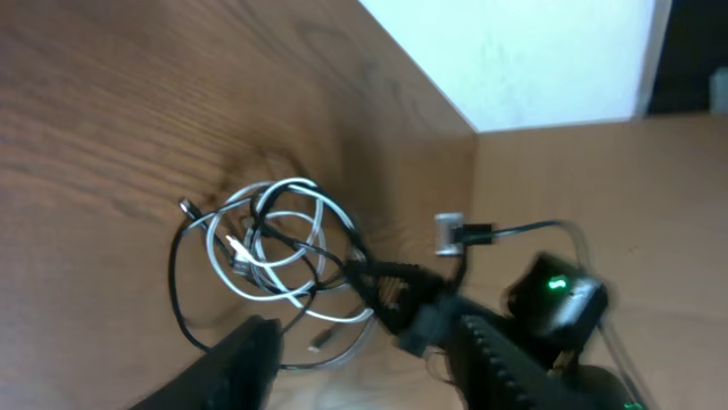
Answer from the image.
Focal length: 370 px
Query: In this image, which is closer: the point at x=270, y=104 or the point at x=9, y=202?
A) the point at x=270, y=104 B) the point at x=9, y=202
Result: B
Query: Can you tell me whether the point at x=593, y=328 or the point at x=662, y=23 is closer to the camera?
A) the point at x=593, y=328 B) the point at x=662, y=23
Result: A
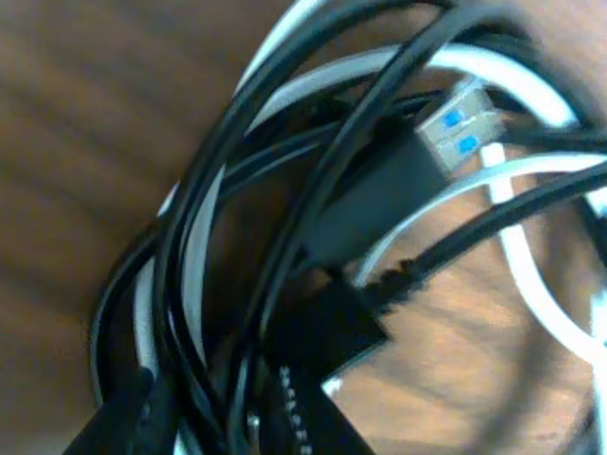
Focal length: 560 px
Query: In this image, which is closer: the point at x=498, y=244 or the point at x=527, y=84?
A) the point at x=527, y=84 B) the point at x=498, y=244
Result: A
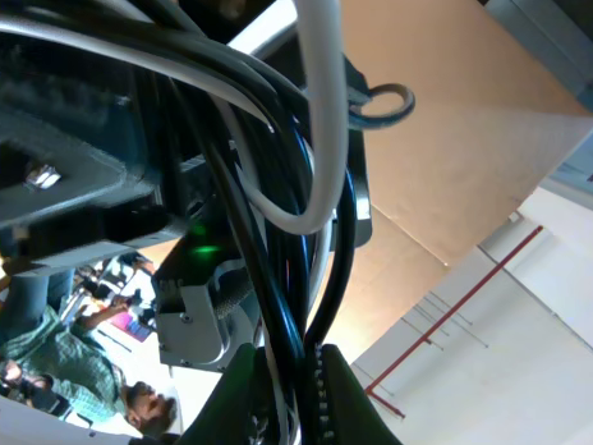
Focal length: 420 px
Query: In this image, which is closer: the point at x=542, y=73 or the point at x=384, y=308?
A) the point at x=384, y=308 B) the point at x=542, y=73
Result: B
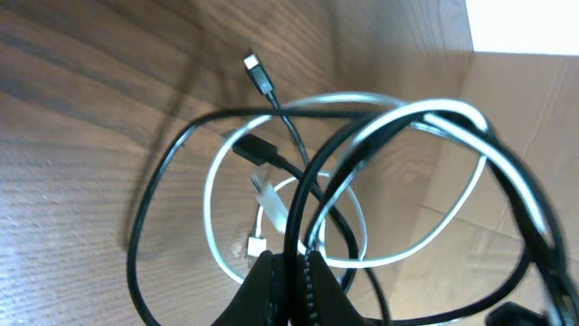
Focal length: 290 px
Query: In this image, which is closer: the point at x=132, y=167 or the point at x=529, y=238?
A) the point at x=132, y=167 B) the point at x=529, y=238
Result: B
